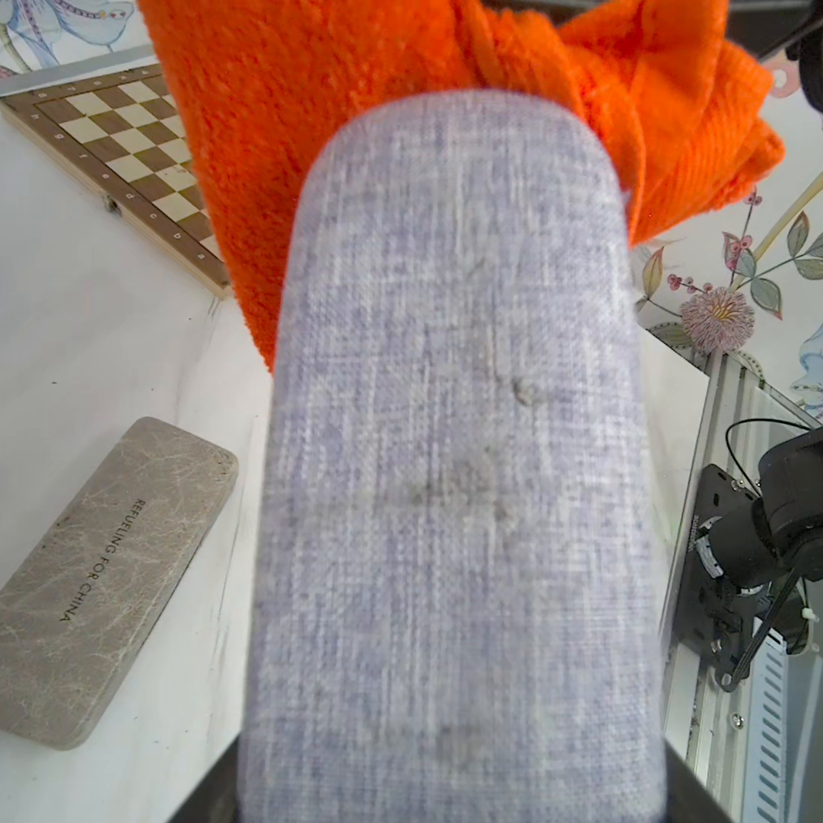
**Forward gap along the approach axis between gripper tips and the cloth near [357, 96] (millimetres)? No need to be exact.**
43 millimetres

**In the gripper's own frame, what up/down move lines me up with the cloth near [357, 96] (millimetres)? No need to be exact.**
99 millimetres up

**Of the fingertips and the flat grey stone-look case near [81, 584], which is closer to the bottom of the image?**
the fingertips

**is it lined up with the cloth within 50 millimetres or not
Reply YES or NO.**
NO

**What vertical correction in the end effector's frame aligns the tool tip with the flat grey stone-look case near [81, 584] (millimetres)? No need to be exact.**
89 millimetres down

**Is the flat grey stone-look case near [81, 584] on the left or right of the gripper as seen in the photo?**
left

